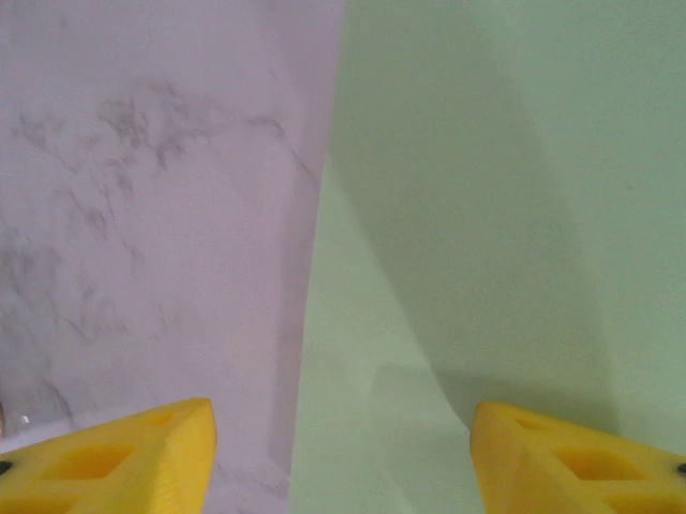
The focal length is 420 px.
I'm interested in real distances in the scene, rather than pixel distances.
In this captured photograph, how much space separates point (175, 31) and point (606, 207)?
0.161m

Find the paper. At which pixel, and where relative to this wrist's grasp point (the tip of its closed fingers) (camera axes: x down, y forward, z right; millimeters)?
(482, 214), offset (-46, -1, 30)

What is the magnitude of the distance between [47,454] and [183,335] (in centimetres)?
10.4

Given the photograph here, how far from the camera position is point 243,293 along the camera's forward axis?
0.473ft

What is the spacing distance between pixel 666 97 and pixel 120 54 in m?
0.206

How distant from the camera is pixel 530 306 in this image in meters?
0.087

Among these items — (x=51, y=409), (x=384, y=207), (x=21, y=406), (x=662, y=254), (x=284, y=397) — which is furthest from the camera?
(x=21, y=406)

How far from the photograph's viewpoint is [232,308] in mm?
149

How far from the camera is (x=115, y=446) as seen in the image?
0.070 m

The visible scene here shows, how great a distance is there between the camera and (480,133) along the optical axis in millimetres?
91

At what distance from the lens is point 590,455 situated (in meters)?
0.070

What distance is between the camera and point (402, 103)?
102 millimetres

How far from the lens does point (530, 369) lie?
88mm

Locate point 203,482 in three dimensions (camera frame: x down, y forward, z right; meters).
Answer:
(0.047, 0.088, -0.029)

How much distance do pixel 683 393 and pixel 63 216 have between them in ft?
0.927

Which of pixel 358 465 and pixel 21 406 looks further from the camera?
pixel 21 406

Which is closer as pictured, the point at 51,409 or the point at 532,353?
the point at 532,353

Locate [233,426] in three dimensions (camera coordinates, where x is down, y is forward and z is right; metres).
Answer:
(0.061, 0.153, -0.040)
